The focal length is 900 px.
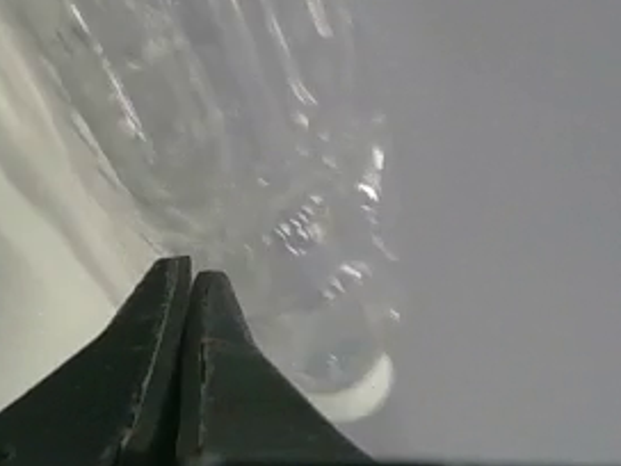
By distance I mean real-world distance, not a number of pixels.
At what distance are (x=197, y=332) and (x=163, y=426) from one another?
0.027 m

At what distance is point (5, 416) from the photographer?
0.083 m

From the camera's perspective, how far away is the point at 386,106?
19.7 centimetres

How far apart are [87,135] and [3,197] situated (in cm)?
2.2

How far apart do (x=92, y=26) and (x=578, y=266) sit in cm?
12.8

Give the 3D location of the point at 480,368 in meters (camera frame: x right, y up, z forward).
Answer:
(0.051, -0.041, 0.283)

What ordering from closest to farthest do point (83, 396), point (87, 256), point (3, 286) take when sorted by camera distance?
point (83, 396) < point (3, 286) < point (87, 256)

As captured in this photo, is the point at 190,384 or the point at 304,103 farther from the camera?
the point at 304,103

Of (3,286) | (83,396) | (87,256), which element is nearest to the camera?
(83,396)

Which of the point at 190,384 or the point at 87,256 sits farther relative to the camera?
the point at 87,256

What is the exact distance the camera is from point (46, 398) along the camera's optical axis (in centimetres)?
8.7

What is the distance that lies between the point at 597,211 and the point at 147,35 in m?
0.105

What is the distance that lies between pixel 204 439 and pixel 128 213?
12.5cm

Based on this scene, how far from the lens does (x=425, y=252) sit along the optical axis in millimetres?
241

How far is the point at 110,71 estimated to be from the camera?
171 millimetres

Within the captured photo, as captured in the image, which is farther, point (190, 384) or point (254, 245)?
point (254, 245)

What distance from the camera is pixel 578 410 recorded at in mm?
283

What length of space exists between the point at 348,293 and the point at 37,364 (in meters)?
0.086

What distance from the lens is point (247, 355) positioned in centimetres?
10.2

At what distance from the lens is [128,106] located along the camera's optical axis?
177 mm

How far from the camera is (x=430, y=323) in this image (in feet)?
0.888

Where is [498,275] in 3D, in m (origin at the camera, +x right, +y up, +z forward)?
(0.048, -0.011, 0.238)

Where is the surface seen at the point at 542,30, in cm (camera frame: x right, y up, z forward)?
(4.2, 3.7, 16.6)
